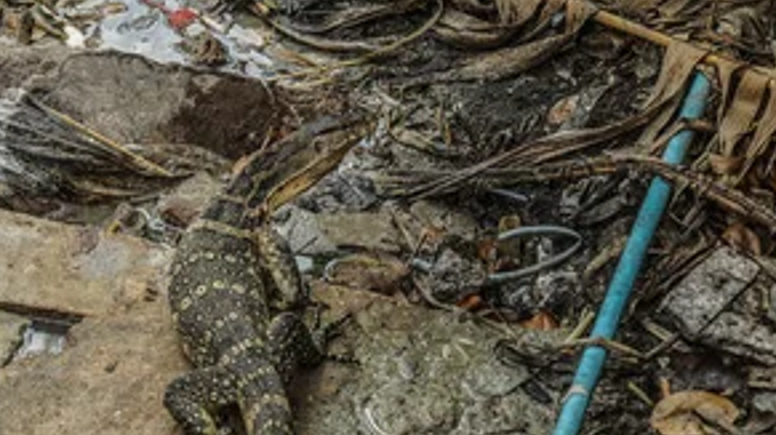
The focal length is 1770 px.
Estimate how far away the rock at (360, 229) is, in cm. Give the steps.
Edge pixels: (320, 230), (398, 233)
Actual size ~ 21.1 cm
Size in the image = sqrt((398 - 320)**2 + (233 - 230)**2) = 78 px
Depth = focal length * actual size / size in the image = 1770 * 21.1 / 78 = 478.8 cm
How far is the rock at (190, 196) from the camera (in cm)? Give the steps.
Edge pixels: (212, 174), (166, 222)
Actual size ~ 18.2 cm
Size in the image = sqrt((212 - 166)**2 + (222 - 174)**2) = 66 px
Depth = focal length * actual size / size in the image = 1770 * 18.2 / 66 = 488.1 cm
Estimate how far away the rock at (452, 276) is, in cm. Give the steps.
Edge pixels: (426, 277), (486, 277)
Actual size ~ 15.2 cm
Size in the image = 486 - 426 = 60 px
Depth = focal length * actual size / size in the image = 1770 * 15.2 / 60 = 448.4 cm
